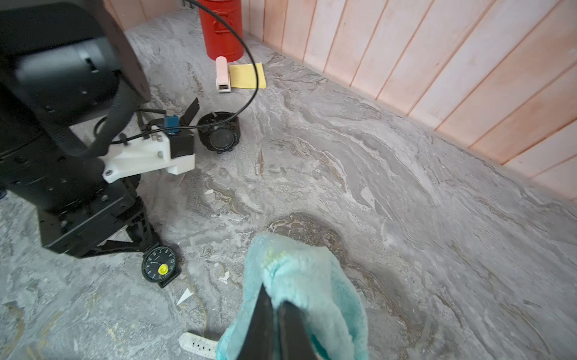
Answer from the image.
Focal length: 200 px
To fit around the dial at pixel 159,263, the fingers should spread 4 cm.
